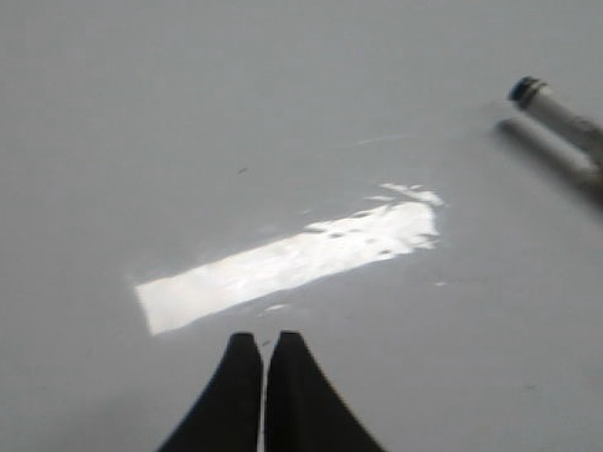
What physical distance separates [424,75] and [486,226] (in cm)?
8.3

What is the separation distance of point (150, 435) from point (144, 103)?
0.131 m

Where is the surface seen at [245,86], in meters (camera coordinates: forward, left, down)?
(0.265, 0.025, -0.061)

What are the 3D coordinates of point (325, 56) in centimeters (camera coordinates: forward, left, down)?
(28.4, -1.1, -7.9)

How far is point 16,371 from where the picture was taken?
0.191m

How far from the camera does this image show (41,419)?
18.6 cm

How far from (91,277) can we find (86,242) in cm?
1.4

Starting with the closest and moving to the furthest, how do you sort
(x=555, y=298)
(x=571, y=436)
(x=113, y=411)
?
(x=113, y=411), (x=571, y=436), (x=555, y=298)

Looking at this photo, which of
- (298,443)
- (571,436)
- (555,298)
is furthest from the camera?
(555,298)

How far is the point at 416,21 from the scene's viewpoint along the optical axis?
12.16 inches

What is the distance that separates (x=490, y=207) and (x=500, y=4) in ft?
0.446

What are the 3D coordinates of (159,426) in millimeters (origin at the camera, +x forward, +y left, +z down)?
(191, 44, 62)

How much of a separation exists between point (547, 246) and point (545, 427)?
7.2 centimetres

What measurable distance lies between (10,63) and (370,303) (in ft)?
0.571

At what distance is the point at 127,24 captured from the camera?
0.270 metres

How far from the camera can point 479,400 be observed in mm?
211

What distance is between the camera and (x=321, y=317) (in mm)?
216

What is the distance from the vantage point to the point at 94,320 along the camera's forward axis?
0.202 meters

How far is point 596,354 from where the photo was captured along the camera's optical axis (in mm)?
229

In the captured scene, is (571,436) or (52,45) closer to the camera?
(571,436)

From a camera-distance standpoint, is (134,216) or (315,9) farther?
(315,9)

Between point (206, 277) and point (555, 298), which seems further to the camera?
point (555, 298)

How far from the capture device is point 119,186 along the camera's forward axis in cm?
22.7
